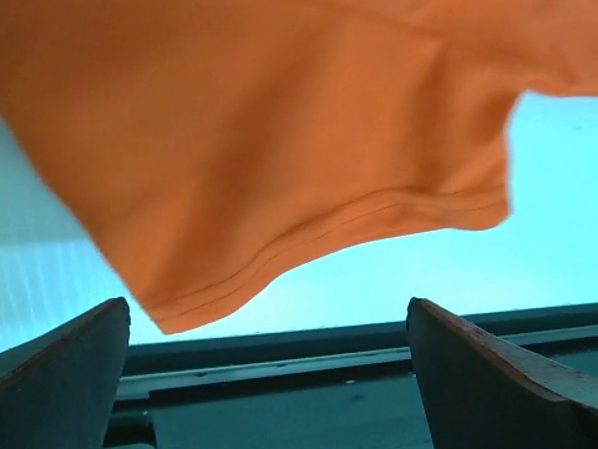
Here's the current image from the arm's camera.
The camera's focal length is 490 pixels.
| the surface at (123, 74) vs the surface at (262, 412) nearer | The surface at (123, 74). |
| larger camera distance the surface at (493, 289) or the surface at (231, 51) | The surface at (493, 289). |
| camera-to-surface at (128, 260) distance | 17.3 centimetres. |
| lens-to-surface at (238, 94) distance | 15.8 centimetres. |
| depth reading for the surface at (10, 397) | 7.7 centimetres. |
